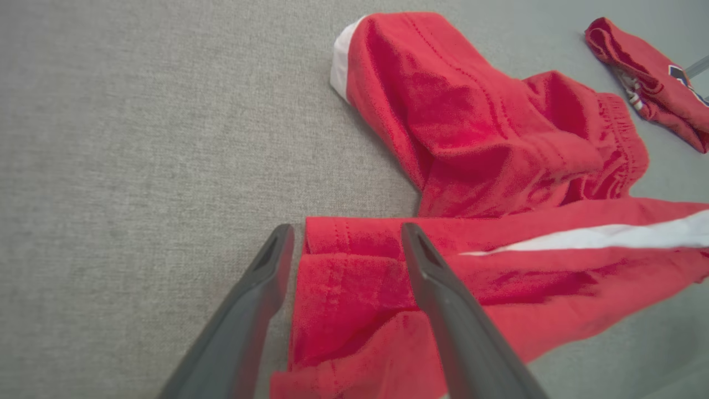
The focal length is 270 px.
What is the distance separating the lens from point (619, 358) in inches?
7.04

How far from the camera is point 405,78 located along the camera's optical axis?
5.14 inches

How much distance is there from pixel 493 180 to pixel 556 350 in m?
0.127

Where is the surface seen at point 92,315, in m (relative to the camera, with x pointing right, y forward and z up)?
(-0.096, 0.096, -0.044)

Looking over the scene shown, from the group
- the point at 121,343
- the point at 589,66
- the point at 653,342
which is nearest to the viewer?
the point at 121,343

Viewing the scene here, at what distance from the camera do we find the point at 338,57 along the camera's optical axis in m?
0.144

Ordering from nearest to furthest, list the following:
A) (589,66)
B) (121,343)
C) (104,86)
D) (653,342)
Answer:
(121,343), (104,86), (653,342), (589,66)

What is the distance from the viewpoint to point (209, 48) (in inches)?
5.84

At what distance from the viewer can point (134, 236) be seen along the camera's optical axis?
0.107m

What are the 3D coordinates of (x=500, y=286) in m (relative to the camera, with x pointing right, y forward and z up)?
(0.068, 0.126, -0.043)

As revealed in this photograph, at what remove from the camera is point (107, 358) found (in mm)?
94

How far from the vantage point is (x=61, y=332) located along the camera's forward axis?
9.2cm

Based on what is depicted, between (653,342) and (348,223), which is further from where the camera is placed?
(653,342)

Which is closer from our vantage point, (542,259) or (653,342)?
(542,259)

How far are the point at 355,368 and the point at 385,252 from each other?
4.5 cm

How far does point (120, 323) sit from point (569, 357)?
0.775 ft

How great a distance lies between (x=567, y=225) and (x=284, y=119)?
0.156m

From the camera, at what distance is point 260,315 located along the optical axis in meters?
0.071

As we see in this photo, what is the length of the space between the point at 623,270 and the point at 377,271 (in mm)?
133

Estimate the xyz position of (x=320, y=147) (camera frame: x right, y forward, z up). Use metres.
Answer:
(-0.017, 0.146, 0.025)

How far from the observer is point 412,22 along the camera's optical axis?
5.35 inches

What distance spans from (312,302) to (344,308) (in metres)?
0.014
